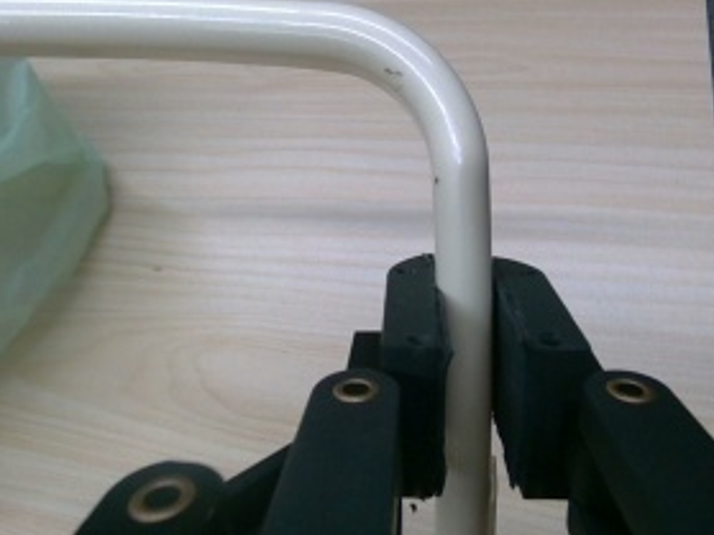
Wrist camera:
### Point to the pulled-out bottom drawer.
Can't see any pulled-out bottom drawer

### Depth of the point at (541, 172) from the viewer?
Approximately 24.6 cm

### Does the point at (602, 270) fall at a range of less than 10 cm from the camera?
No

